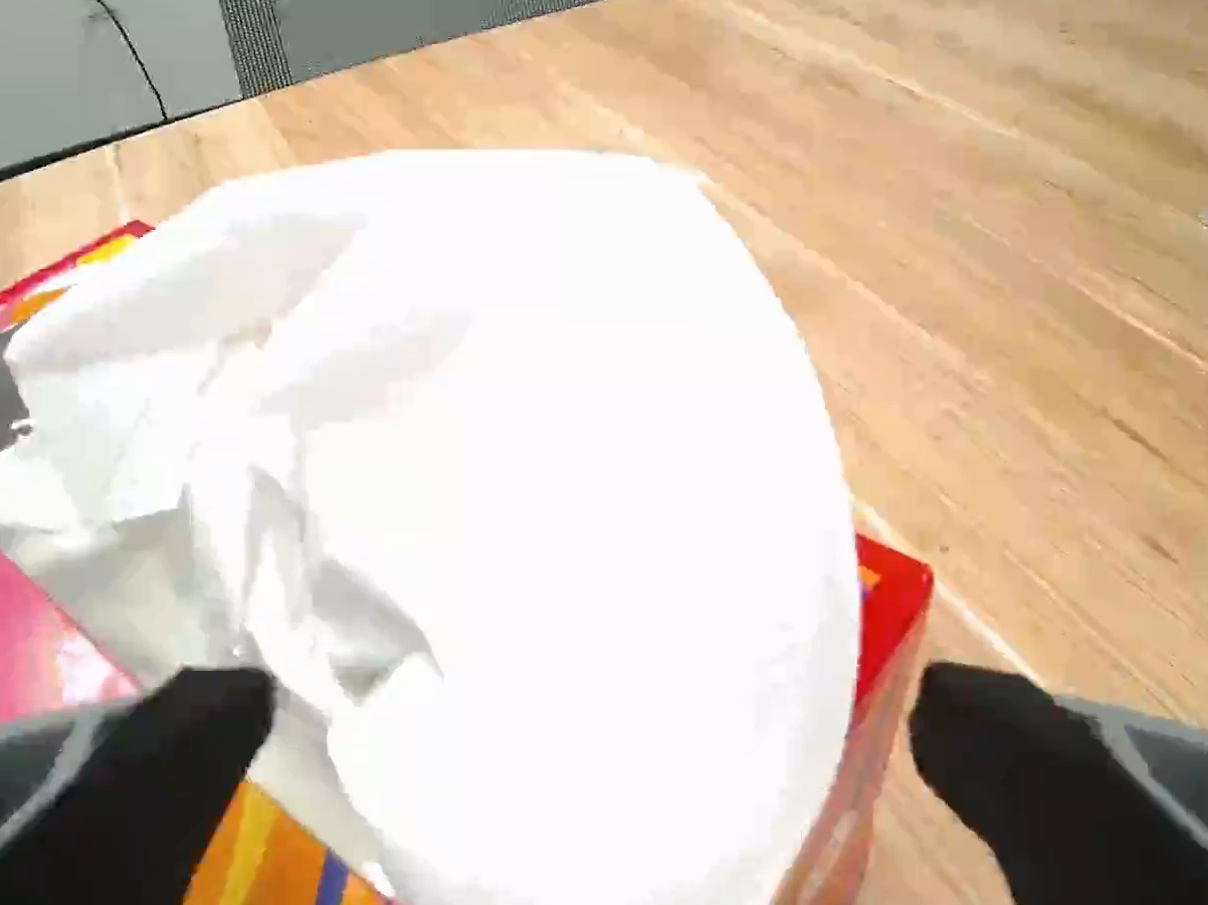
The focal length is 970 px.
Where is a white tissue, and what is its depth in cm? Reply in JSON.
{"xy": [461, 440], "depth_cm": 13.5}
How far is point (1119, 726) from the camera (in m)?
0.085
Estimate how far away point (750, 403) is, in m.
0.123
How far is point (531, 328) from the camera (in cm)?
13.7
